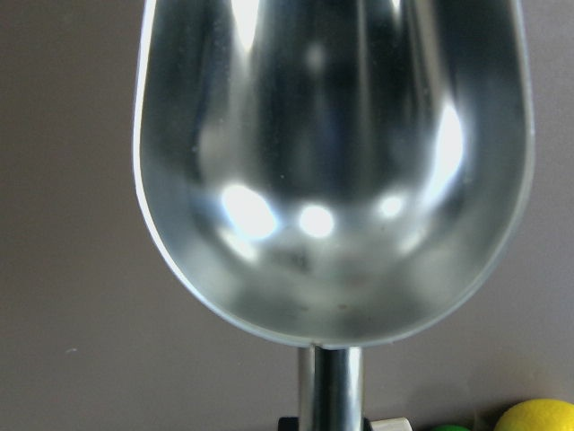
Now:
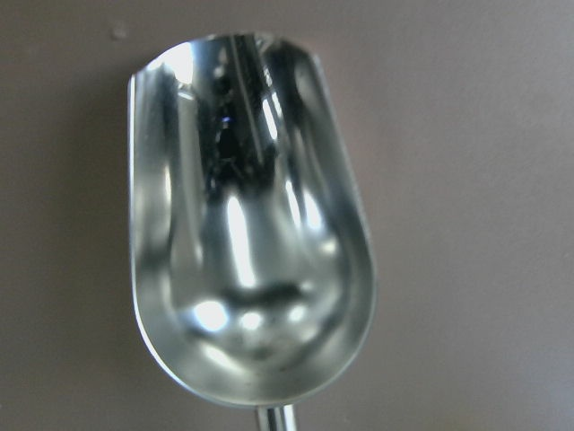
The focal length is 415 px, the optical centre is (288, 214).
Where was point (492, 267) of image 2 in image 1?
out of view
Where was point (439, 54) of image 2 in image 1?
out of view
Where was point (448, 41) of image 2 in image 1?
out of view
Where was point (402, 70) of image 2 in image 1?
out of view
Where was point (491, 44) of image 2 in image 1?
out of view
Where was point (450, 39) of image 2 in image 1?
out of view
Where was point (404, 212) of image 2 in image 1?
out of view
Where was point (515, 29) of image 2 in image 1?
out of view
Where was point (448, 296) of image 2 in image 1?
out of view
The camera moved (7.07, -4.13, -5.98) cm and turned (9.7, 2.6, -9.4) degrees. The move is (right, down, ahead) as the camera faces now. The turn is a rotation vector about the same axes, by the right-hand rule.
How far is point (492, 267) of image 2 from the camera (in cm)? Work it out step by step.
In image 1: out of view, so can't triangulate
Depth by eye ≈ 28.8 cm
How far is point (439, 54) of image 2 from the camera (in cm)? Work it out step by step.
In image 1: out of view, so can't triangulate
Depth by eye ≈ 25.0 cm
